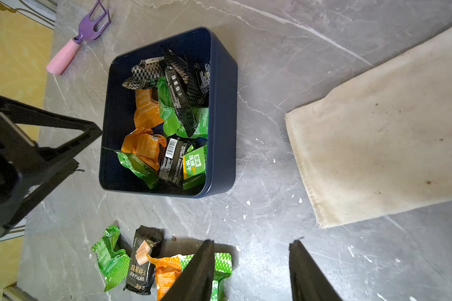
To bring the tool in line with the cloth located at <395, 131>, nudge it right.
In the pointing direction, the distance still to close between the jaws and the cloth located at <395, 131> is 9.6 centimeters.
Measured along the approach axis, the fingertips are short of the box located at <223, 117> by 14.1 centimeters.
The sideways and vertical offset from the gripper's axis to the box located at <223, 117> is 3.1 centimeters to the left and 3.0 centimeters up.
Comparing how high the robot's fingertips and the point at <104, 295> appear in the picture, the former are higher.
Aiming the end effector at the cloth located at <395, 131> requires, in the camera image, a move up.
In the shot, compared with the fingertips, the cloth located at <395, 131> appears higher.
